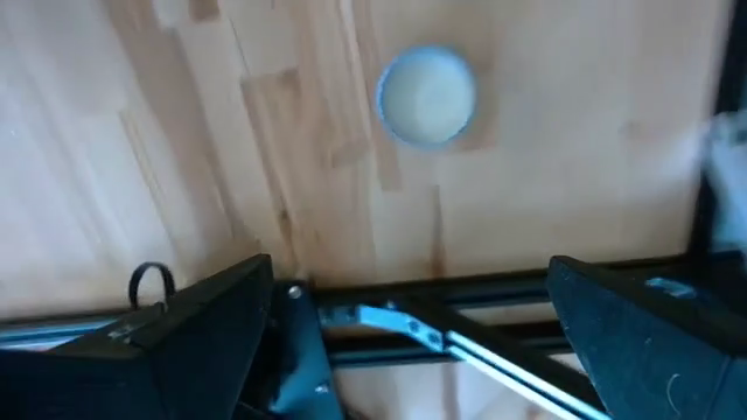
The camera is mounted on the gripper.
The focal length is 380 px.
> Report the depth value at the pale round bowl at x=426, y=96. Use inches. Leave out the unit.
9.3
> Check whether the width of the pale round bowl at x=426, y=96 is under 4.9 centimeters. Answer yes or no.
no
